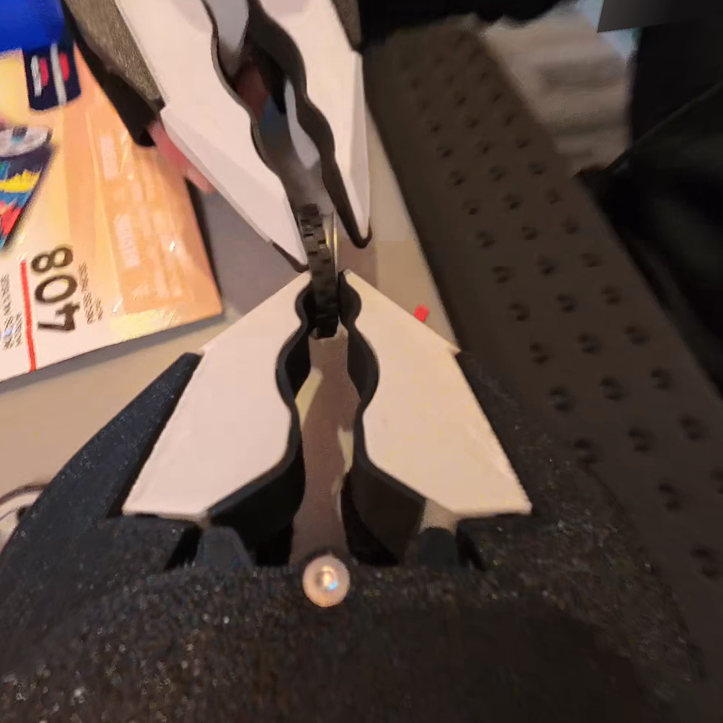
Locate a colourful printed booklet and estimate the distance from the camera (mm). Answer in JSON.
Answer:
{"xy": [4, 230], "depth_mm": 196}

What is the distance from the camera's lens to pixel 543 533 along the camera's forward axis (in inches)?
2.57

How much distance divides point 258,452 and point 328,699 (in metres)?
0.036

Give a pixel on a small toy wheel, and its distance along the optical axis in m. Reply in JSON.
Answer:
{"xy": [317, 246], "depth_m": 0.129}

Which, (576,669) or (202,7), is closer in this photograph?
(576,669)

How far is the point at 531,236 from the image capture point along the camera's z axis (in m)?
0.217

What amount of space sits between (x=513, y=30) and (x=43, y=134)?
210.5 cm

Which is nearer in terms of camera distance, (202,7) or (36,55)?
(202,7)

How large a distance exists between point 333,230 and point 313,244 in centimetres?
1.3

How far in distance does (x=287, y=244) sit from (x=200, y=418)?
7.2 centimetres

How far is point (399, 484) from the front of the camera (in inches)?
2.76

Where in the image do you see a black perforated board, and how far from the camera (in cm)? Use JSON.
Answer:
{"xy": [561, 304], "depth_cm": 20.1}

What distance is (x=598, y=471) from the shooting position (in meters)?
0.173

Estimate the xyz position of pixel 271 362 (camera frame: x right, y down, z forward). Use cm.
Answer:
(-2.1, -0.1, 9.1)

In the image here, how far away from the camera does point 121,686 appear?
0.148 ft

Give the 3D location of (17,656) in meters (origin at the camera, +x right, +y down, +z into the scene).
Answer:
(-0.041, 0.034, 0.049)

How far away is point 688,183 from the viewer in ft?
0.813

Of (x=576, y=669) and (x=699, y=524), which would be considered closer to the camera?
(x=576, y=669)

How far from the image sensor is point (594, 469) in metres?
0.173

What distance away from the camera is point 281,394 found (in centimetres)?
8.4
